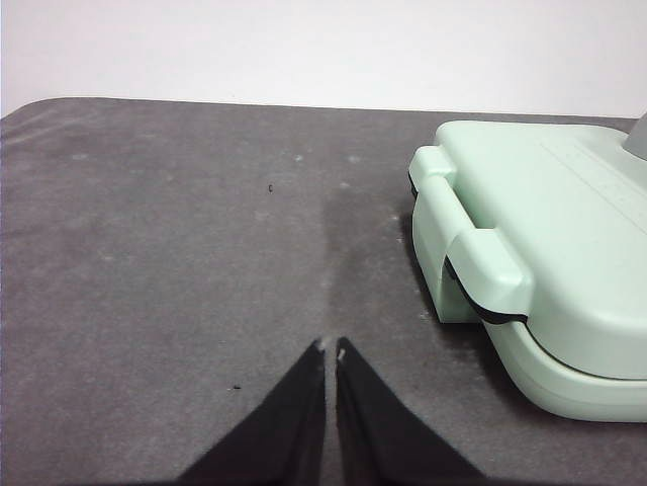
Out of the point at 41,334 and the point at 268,465, which is closer in?
the point at 268,465

how far away is the point at 577,288 from the camera in this shot
around 8.0 inches

The point at 177,277 closer than the point at 122,464?
no

